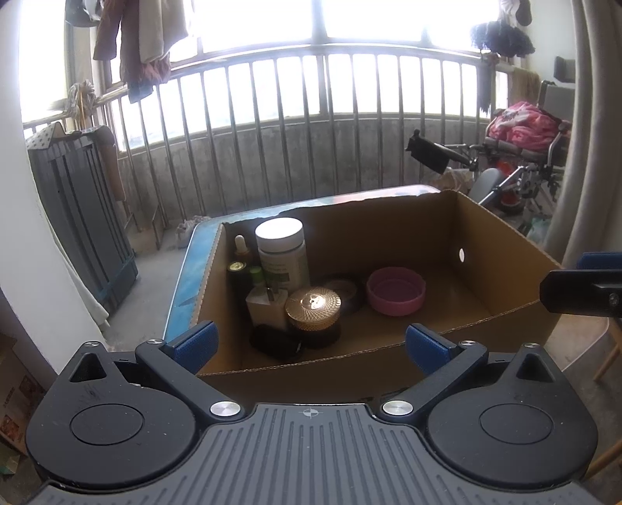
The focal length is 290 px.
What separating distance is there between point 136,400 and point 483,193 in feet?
4.011

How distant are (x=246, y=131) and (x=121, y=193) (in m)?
0.779

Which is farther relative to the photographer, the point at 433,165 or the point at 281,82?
the point at 281,82

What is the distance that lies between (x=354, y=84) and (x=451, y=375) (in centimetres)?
167.3

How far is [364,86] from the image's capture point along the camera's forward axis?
144.3cm

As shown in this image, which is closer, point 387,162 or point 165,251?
point 165,251

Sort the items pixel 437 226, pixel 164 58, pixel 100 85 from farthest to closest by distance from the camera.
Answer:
pixel 100 85, pixel 164 58, pixel 437 226

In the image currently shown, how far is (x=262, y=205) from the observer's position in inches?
69.18

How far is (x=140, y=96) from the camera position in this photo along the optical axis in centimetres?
99.4

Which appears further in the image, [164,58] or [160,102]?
[160,102]

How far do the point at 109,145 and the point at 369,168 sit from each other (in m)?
1.416

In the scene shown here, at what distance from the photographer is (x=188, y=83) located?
130.5cm

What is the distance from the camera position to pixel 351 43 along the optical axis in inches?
51.40

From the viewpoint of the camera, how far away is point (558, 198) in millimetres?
872

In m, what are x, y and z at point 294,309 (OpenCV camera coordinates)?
(-0.019, 0.051, 0.287)

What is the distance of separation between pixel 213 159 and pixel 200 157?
8.3 centimetres

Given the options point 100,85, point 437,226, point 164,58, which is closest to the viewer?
point 437,226

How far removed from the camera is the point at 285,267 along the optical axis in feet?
0.974

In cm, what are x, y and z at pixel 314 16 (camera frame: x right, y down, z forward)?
(0.6, -143.9, 130.2)

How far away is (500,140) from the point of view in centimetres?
108.0

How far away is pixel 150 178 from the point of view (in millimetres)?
1548

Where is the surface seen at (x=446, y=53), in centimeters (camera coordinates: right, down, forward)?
(80.8, -123.8, 131.2)

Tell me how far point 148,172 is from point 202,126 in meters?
0.440
